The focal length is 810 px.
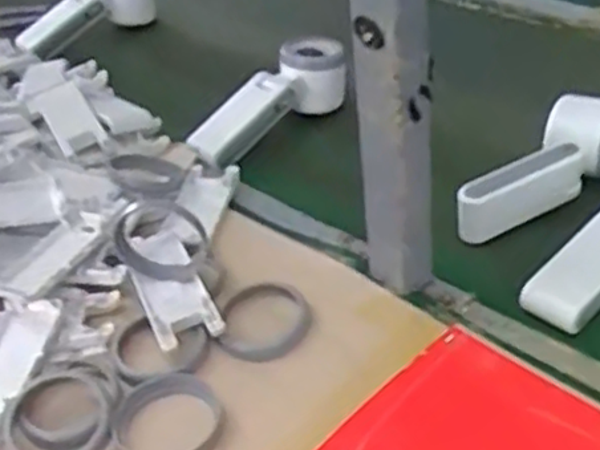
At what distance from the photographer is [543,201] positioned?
0.582 meters

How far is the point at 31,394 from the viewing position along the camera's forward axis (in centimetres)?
46.3

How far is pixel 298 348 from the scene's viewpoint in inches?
19.45

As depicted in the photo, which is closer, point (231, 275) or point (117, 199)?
point (231, 275)

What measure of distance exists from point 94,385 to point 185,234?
5.51 inches

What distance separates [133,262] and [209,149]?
0.173 metres

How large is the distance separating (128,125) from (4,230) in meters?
0.176

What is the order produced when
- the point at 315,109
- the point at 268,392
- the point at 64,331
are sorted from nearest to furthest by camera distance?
the point at 268,392 < the point at 64,331 < the point at 315,109

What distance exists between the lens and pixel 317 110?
73.8 cm

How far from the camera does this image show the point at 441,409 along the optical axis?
445 mm

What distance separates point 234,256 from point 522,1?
1.691 feet

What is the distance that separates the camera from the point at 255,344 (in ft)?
1.623

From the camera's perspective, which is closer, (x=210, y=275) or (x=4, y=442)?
(x=4, y=442)

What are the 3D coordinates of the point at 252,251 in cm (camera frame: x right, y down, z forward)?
(-3.2, 1.8, 55.3)

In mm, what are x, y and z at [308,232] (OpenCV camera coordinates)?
(6, 6, 575)

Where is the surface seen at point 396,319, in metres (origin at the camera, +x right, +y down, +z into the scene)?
(0.060, 0.059, 0.504)

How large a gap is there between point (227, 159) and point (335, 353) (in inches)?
9.60

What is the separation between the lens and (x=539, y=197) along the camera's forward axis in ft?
1.894

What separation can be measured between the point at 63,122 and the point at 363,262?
1.156 feet

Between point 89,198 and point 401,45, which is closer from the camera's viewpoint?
point 401,45

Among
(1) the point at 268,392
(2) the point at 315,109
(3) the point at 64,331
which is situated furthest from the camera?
(2) the point at 315,109

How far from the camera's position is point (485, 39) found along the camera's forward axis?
2.949ft

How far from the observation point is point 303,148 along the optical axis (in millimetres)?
711
